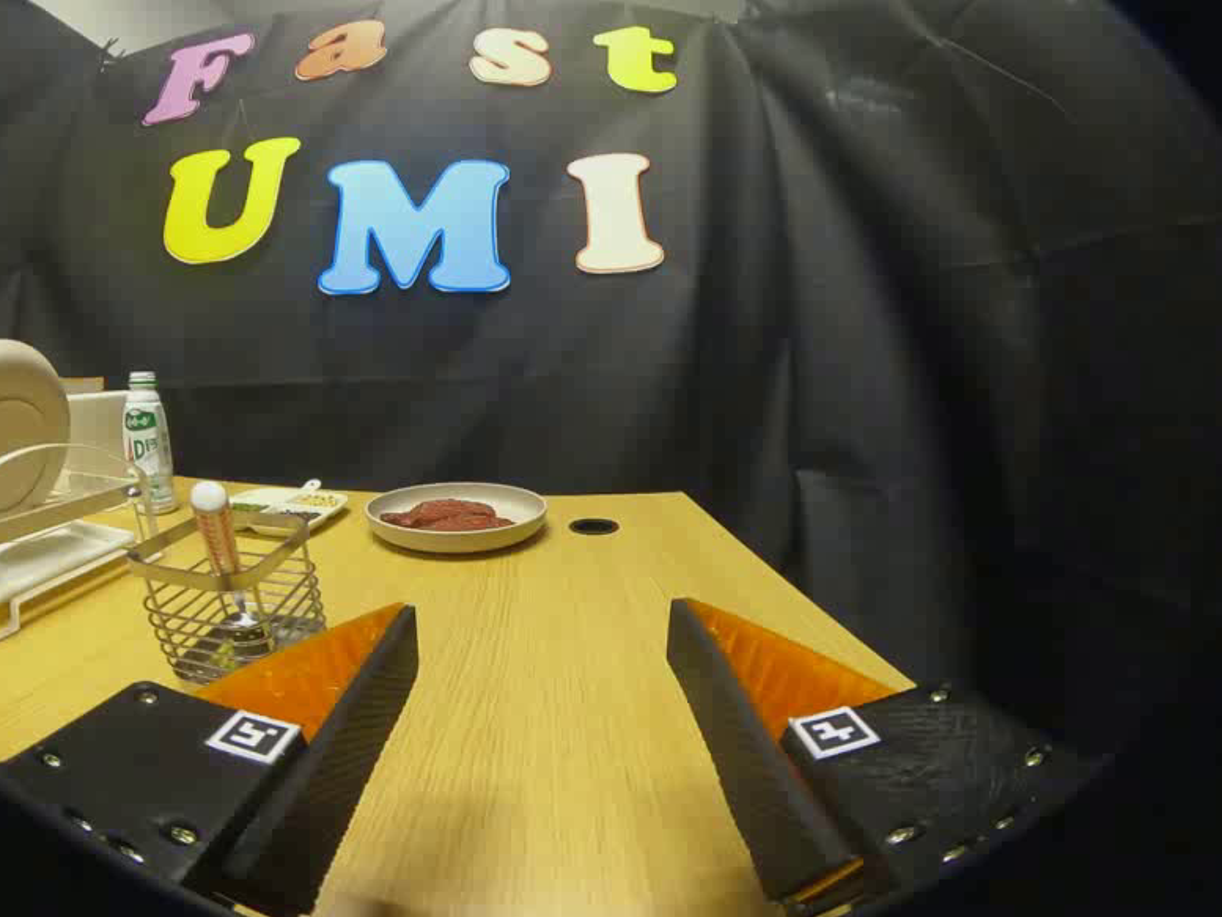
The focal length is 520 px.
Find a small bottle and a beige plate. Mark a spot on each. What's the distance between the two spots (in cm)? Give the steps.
Small bottle: pixel (148, 445), depth ≈ 49.2 cm
Beige plate: pixel (518, 504), depth ≈ 57.1 cm
Offset across the image ≈ 46.3 cm
Depth offset = 57.1 − 49.2 = 7.9 cm
Distance = √(offset across the image² + depth offset²) = √(46.3² + 7.9²) = 47.0 cm
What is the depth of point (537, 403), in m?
0.861
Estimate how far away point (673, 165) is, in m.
0.894
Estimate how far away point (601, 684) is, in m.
0.233
